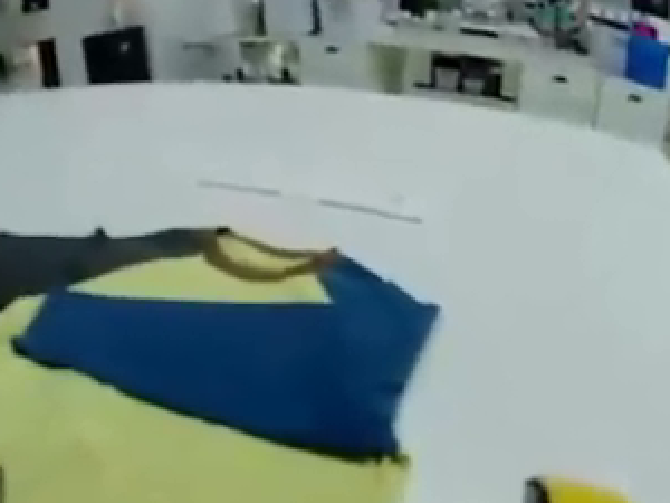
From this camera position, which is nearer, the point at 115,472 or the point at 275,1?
the point at 115,472

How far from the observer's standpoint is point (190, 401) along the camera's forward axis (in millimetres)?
281

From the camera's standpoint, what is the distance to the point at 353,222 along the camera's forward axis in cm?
50.8

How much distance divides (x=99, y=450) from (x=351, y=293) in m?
0.23

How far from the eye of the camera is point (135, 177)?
0.62 meters

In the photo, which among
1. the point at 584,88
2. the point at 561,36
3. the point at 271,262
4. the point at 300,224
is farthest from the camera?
the point at 561,36

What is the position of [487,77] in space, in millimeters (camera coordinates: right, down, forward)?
(1701, -1850, 4643)

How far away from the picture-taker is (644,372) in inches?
12.29

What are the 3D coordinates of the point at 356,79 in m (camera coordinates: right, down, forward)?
(0.133, -0.906, 2.373)

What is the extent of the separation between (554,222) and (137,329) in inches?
18.52

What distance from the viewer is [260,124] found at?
2.763 ft

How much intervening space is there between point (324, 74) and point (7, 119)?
5.600 ft

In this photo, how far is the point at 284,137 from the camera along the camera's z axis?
77.0 centimetres

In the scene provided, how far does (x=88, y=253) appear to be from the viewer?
43.6cm

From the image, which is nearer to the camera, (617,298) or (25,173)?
(617,298)

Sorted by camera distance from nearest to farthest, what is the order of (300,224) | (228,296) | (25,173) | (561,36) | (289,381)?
(289,381)
(228,296)
(300,224)
(25,173)
(561,36)

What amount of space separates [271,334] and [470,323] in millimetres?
159

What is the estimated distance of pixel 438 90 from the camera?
15.632 ft

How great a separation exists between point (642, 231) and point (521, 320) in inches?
11.75

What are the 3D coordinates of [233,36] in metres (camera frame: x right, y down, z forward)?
(-0.561, -1.273, 2.520)

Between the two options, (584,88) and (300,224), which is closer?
(300,224)

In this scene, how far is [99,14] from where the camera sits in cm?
249.7

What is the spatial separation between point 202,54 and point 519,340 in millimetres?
3025
